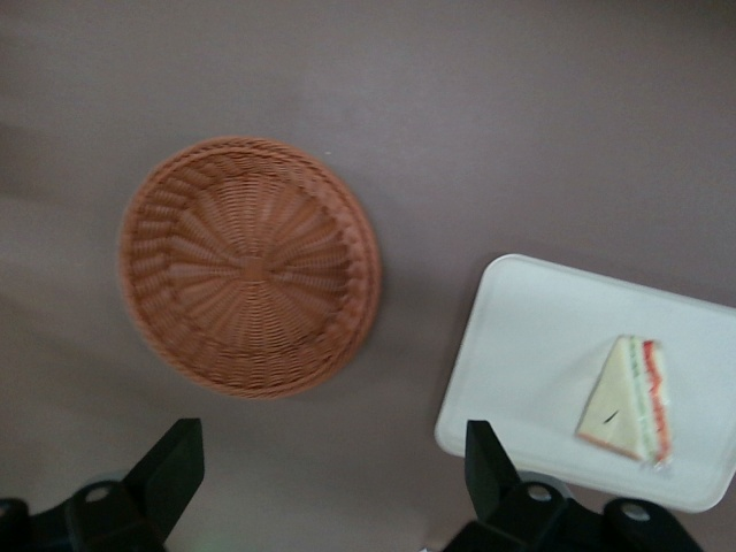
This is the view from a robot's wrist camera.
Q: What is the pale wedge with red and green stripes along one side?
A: A sandwich wedge
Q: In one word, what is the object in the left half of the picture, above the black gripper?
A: Basket
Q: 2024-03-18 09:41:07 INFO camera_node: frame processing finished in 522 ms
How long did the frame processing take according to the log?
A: The frame processing took 522 ms.
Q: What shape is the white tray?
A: Rectangular with rounded corners
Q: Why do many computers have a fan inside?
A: A fan moves air through the computer to keep its parts from overheating.
Q: Estimate the distance between the camera and the bare basket at x=247, y=265.
A: About 53cm
